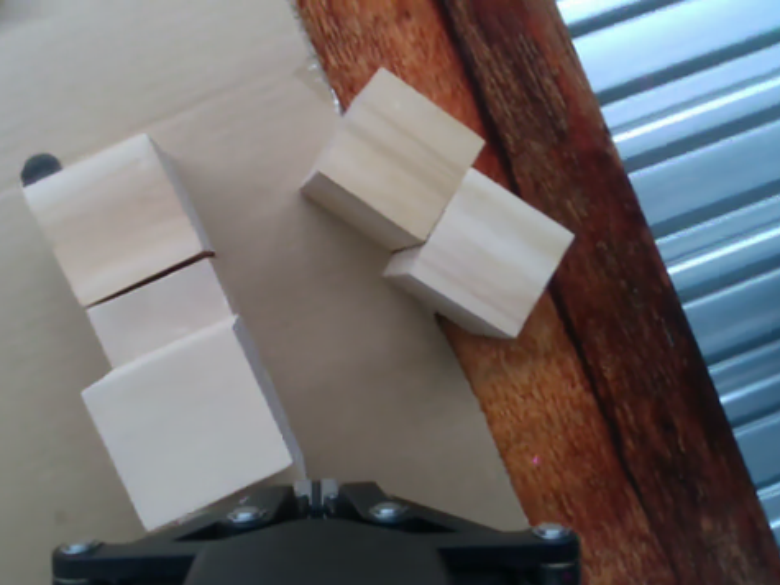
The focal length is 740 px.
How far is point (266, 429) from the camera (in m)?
0.28
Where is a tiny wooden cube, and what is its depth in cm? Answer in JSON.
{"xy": [112, 207], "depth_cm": 33.0}
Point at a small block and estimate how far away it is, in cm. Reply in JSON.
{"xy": [480, 270], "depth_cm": 34.8}
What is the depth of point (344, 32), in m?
0.40
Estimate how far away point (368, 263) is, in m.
0.40
